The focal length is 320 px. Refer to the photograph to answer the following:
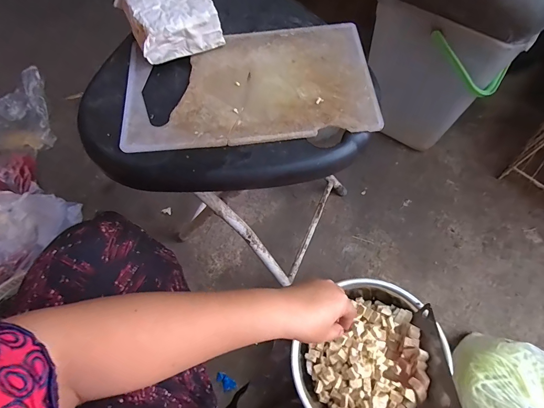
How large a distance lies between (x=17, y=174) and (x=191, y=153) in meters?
0.694

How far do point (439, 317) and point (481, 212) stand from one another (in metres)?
0.269

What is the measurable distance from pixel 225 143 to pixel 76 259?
20.0cm

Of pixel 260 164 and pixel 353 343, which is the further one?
pixel 353 343

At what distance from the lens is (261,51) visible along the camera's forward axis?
33.7cm

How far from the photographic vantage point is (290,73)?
12.66 inches

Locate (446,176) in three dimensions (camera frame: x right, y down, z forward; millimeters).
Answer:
(419, -66, 753)

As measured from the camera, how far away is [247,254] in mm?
716

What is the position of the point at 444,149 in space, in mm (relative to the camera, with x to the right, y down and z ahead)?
(433, -137, 785)

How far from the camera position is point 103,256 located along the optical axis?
34.5 cm

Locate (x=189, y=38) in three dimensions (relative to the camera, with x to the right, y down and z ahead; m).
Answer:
(-0.080, -0.161, 0.316)

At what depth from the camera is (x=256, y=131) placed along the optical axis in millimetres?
294

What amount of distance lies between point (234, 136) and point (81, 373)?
0.707ft

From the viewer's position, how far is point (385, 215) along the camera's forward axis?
0.732 meters

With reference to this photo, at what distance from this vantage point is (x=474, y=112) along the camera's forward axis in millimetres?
836

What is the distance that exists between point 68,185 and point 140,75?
2.134ft

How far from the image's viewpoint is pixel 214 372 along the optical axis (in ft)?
2.019

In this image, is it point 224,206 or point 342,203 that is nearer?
point 224,206

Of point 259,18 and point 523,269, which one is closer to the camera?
point 259,18

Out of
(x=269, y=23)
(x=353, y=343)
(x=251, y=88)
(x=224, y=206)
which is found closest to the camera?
(x=251, y=88)

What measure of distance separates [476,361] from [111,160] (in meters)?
0.618

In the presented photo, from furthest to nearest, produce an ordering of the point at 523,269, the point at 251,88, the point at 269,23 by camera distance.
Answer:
the point at 523,269 → the point at 269,23 → the point at 251,88

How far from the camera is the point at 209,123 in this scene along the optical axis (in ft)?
0.985
